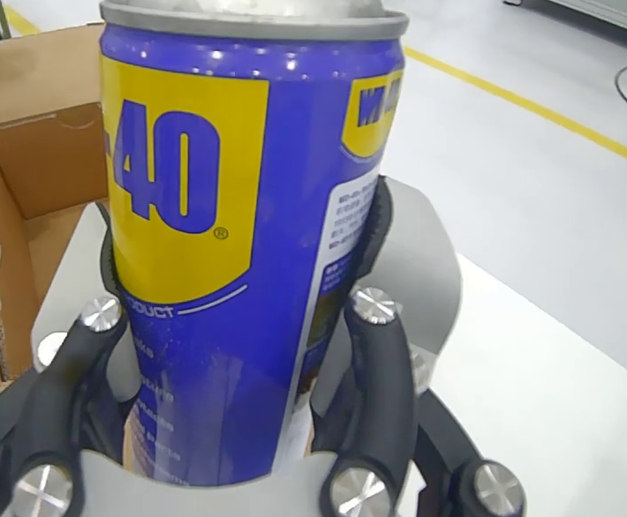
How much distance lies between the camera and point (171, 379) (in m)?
0.101

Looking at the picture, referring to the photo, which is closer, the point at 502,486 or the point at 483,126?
the point at 502,486

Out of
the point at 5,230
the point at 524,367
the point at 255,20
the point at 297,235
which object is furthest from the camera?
the point at 524,367

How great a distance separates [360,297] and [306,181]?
29 millimetres

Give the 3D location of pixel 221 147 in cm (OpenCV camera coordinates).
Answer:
(-1.6, -1.9, 7.0)

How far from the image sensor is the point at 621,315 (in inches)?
59.56

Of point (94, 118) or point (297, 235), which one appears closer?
point (297, 235)

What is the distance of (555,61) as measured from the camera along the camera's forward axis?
259.2cm

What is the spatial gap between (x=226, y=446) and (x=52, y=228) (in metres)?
0.505

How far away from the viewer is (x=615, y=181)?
6.466ft

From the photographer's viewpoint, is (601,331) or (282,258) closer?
(282,258)

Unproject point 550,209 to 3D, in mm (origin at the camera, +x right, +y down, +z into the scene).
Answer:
(895, -189, 1774)

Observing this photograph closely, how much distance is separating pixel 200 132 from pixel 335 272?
0.146 ft

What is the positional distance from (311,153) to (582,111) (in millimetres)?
2692

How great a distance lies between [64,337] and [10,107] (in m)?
0.445

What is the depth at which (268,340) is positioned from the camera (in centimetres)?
9.6

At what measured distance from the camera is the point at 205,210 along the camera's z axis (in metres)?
0.076

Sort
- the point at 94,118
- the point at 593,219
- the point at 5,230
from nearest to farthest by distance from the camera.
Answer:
the point at 5,230 < the point at 94,118 < the point at 593,219

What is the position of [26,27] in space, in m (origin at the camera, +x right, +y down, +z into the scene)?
(-1.525, -1.230, 1.846)

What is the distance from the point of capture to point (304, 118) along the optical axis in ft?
0.231

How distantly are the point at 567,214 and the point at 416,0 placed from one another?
1.924m

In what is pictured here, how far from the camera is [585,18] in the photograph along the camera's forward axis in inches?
122.44

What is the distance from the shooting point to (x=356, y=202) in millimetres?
91
